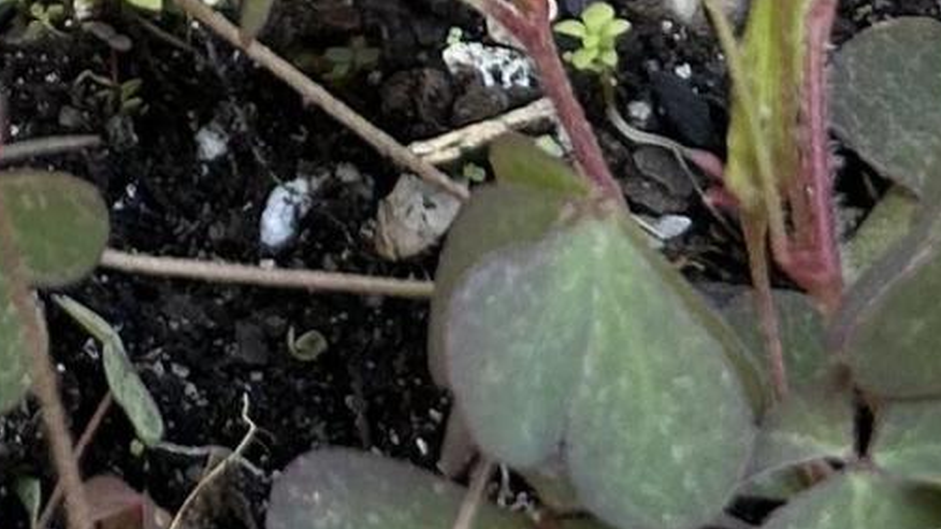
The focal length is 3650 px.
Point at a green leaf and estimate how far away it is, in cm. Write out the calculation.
Location: (601, 376)
Endpoints: (489, 257), (724, 503)
Apparent size = √((724 - 489)² + (503 - 257)²) = 340 px
True size ≈ 1.5 cm
Distance = focal length × true size / apparent size = 3650 × 1.5 / 340 = 16.1 cm
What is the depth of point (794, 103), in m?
0.17
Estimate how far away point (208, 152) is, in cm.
18.7
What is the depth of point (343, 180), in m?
0.19
